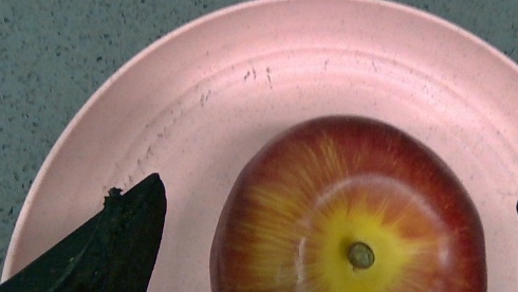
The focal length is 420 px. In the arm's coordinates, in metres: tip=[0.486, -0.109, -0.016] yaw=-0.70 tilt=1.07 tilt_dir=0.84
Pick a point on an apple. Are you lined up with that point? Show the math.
Apple: pixel (347, 255)
Spot straight below the gripper: (341, 191)
Gap right in the image: about 0.002 m
Gap up in the image: about -0.013 m
Image right, in the arm's axes = (cos(yaw), sin(yaw)) = (cos(-0.70), sin(-0.70)) = (0.765, -0.644)
Image up, in the arm's axes = (-sin(yaw), cos(yaw)) = (0.644, 0.765)
Move = gap right * image right + gap up * image up = 0.002 * (0.765, -0.644) + (-0.013) * (0.644, 0.765) = (-0.007, -0.011) m
Goal = tip + move = (0.486, -0.109) + (-0.007, -0.011) = (0.479, -0.120) m
Distance to move = sqrt((-0.007)^2 + (-0.011)^2) = 0.013 m
Lined up (within 0.02 m)? 0.013 < 0.02, so yes
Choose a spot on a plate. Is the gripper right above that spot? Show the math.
Plate: pixel (260, 66)
Spot straight below the gripper: (341, 191)
Gap right in the image: about -0.024 m
Gap up in the image: about 0.078 m
Image right, in the arm's axes = (cos(yaw), sin(yaw)) = (cos(-0.70), sin(-0.70)) = (0.765, -0.644)
Image up, in the arm's axes = (-sin(yaw), cos(yaw)) = (0.644, 0.765)
Move = gap right * image right + gap up * image up = -0.024 * (0.765, -0.644) + 0.078 * (0.644, 0.765) = (0.032, 0.075) m
Goal = tip + move = (0.486, -0.109) + (0.032, 0.075) = (0.518, -0.034) m
Distance to move = sqrt(0.032^2 + 0.075^2) = 0.082 m
Lined up (within 0.02 m)? 0.082 >= 0.02, so no
